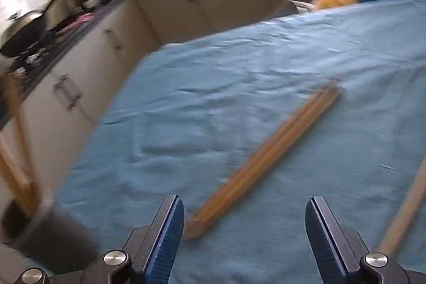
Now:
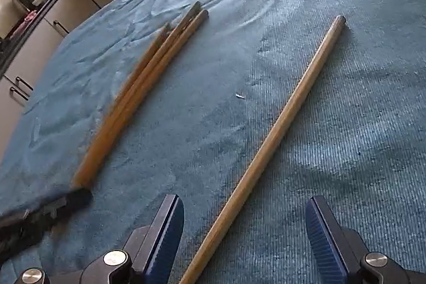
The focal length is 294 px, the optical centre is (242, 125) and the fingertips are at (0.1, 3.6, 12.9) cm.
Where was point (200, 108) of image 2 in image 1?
[353, 170]
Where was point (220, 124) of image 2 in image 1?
[374, 183]
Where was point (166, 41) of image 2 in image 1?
[313, 107]
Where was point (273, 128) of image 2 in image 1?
[411, 190]
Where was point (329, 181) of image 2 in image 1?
out of view
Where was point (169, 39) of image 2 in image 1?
[315, 106]
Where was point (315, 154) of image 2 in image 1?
out of view
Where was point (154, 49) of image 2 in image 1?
[299, 109]
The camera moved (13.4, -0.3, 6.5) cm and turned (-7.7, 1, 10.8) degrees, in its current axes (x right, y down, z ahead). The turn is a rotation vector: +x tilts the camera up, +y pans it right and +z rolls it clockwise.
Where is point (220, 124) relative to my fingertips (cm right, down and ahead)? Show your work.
Match in image 1: (374, 183)
Lens distortion: too large to triangulate
Depth by eye ≈ 18.6 cm
Right of the camera = (x − centre x) × depth / focal length = (220 − 242) × 18.6 / 294 = -1.4 cm
Down from the camera = (y − centre y) × depth / focal length = (124 − 125) × 18.6 / 294 = -0.1 cm
Offset = (right, down, depth) − fingertips = (-1.4, -0.1, 18.6) − (0.1, 3.6, 12.9) = (-1.5, -3.7, 5.7) cm
Between the fingers? no
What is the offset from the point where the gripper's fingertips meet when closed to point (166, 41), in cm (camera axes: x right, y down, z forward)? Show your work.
Match in image 1: (313, 107)
Lens distortion: small
Corrected for the turn = (313, 107) rotated by (7.7, -1, -10.8) degrees = (301, 54)
Disparity in x = 301 − 166 = 135 px
Pixels from centre = 301 − 242 = 59 px
Depth = (focal length × move right − pixels from centre × move ahead) / disparity = (294 × 13.4 − 59 × 6.5) / 135 = (3939.6 − 383.5) / 135 = 3556.1 / 135 = 26.3 cm
Right of the camera ≈ -7.2 cm
Down from the camera ≈ -8.0 cm
Offset = (right, down, depth) − fingertips = (-7.2, -8.0, 26.3) − (0.1, 3.6, 12.9) = (-7.3, -11.6, 13.4) cm
Between the fingers? no
